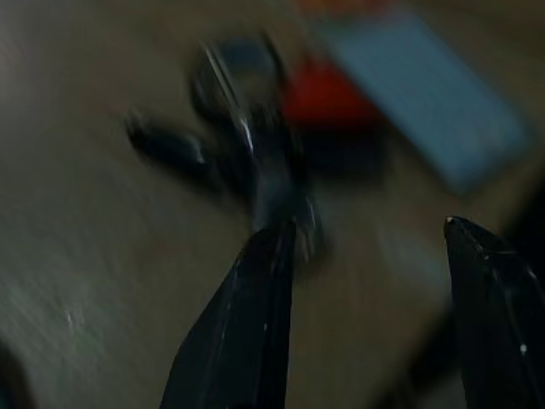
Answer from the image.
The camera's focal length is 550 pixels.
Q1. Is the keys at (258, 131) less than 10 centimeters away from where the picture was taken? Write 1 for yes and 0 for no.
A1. 0

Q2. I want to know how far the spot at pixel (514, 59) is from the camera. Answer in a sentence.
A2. The depth is 28.4 centimeters.

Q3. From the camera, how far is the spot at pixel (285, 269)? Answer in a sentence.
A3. It's 9.6 centimeters away.

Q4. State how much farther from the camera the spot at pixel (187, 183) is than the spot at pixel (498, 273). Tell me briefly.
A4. 15.1 centimeters more distance.

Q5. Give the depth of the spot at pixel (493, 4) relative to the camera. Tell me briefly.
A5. Depth: 31.6 centimeters.

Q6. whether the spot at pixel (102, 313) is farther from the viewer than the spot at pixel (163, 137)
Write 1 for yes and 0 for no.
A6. 0

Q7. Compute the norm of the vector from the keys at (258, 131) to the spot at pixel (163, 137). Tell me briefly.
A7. approx 4.1 centimeters

